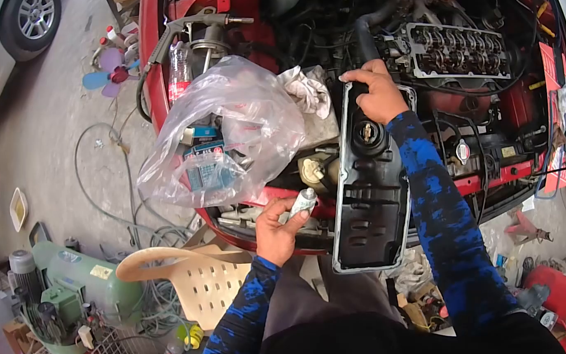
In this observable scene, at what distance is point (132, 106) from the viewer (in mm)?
1339

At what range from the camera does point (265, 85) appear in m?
0.459

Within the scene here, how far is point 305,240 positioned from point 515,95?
993 mm

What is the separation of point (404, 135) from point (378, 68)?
13.9 cm

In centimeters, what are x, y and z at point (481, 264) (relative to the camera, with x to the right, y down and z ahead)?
(25.8, 11.9, 24.5)

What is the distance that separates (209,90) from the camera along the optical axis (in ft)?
1.284

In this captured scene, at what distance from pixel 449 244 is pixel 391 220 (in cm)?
22.5

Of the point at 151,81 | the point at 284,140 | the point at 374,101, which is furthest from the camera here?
the point at 151,81

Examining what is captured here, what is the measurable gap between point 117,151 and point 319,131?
4.374 ft

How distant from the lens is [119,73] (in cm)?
76.0

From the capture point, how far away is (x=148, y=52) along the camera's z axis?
20.10 inches

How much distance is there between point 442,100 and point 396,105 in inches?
15.49

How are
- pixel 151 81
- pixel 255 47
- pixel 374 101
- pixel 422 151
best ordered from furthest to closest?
pixel 255 47 → pixel 151 81 → pixel 374 101 → pixel 422 151

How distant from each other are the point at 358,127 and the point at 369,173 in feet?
0.334

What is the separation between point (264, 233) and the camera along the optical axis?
41.7 centimetres

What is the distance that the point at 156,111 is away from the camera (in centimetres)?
51.7

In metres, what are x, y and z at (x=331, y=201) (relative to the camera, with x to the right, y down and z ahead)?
(0.105, 0.053, 0.546)

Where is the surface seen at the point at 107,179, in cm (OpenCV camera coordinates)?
(-110.2, 1.5, 130.1)

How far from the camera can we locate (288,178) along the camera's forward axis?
0.677 meters

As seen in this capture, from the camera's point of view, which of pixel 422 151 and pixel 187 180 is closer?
pixel 422 151

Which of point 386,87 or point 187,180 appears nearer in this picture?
point 386,87

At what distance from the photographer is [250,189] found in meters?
0.450

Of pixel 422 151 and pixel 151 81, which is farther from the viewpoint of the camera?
pixel 151 81
